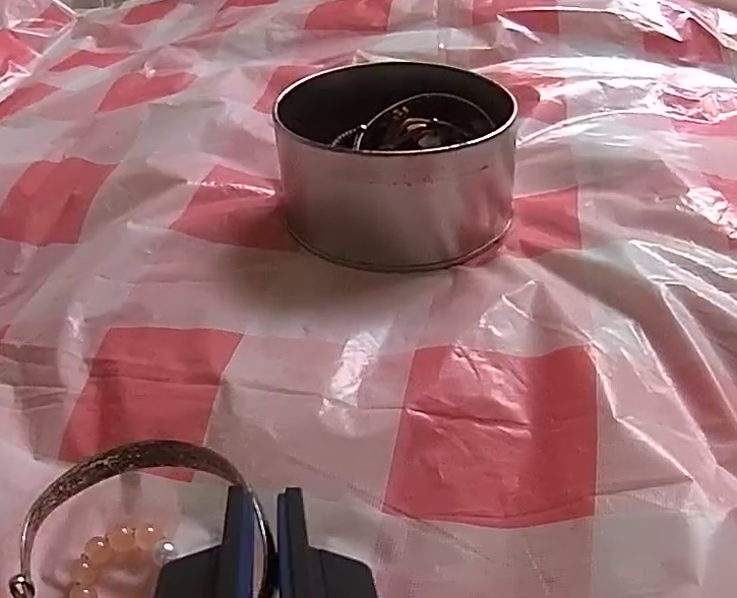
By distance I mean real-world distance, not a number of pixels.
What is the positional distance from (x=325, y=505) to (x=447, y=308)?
81mm

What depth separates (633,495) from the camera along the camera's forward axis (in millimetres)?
139

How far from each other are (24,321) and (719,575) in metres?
0.258

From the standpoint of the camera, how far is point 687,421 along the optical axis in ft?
0.506

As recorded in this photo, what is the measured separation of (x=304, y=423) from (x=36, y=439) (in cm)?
9.8

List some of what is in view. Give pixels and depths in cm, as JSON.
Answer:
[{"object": "red-and-white checked plastic sheet", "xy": [517, 427], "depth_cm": 16.4}]

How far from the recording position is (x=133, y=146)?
30.6 centimetres

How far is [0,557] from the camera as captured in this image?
155mm

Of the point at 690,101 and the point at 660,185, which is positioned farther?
the point at 690,101

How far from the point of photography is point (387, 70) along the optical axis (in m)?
0.278

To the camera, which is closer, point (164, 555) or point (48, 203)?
point (164, 555)

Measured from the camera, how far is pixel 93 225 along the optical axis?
0.270 metres

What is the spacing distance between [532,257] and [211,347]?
0.383 feet

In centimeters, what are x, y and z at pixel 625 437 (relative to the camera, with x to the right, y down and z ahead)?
(6.9, 3.4, 15.3)

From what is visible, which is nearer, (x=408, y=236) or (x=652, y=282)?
(x=652, y=282)

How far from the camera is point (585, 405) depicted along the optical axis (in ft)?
0.537

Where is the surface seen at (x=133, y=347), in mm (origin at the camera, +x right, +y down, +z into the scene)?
(-82, 16, 207)

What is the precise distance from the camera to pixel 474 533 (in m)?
0.145
